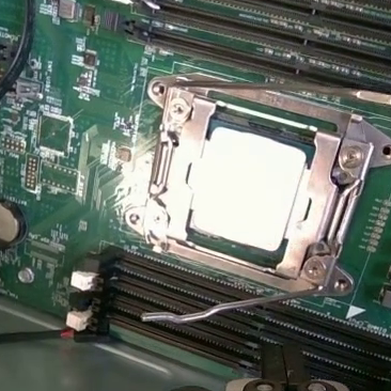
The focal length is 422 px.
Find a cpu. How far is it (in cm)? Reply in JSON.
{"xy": [246, 187], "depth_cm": 16.5}
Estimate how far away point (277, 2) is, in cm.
15.1
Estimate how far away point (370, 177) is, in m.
0.161
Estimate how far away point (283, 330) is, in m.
0.184
